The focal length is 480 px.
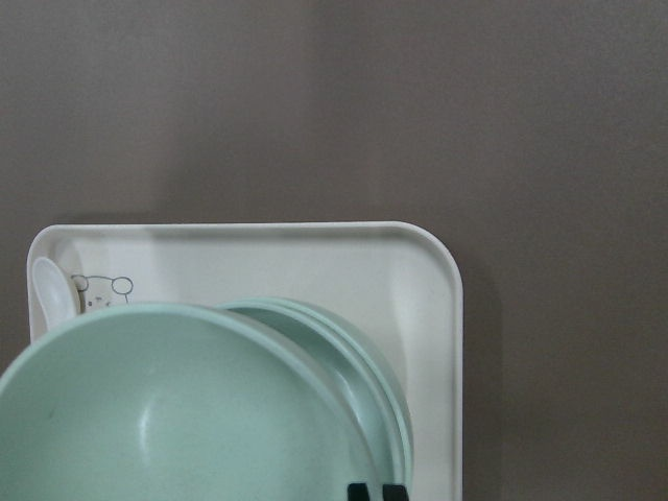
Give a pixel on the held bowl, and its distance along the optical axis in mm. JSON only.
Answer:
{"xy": [179, 419], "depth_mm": 216}

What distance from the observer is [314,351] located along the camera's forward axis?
0.815 feet

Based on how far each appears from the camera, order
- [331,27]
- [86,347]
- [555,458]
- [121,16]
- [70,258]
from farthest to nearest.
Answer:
[70,258], [121,16], [331,27], [555,458], [86,347]

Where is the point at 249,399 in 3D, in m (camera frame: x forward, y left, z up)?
(0.211, 0.037, -0.066)

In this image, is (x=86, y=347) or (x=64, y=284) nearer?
(x=86, y=347)

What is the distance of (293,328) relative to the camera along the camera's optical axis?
252 mm

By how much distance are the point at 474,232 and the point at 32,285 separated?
0.306m

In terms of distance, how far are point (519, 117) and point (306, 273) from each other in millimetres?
134

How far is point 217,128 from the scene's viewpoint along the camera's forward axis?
28.9 centimetres

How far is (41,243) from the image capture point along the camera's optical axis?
341 mm

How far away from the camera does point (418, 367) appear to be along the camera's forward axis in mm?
248

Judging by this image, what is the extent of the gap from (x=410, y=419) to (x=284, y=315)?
0.083m

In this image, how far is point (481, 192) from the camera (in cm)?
23.2

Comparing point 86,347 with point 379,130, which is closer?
point 86,347

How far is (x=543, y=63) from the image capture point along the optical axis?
0.218 meters

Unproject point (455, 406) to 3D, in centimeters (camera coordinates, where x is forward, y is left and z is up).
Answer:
(24.0, -6.0, -7.8)

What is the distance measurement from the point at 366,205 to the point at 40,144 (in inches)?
10.07

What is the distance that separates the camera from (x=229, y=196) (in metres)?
0.289
